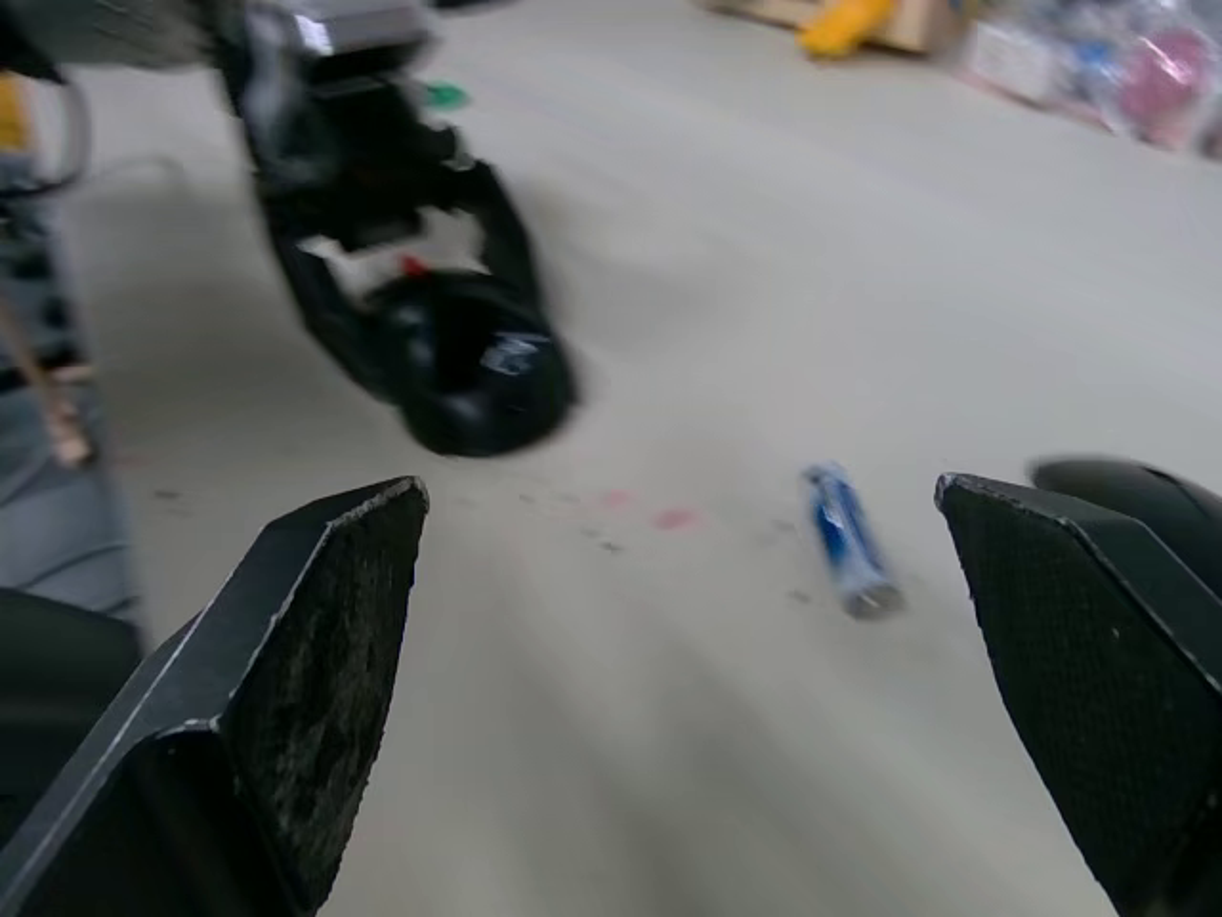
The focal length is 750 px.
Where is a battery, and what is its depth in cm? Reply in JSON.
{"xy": [844, 541], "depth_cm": 20.0}
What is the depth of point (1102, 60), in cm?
54.4
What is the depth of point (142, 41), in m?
0.281
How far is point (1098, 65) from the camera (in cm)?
54.5
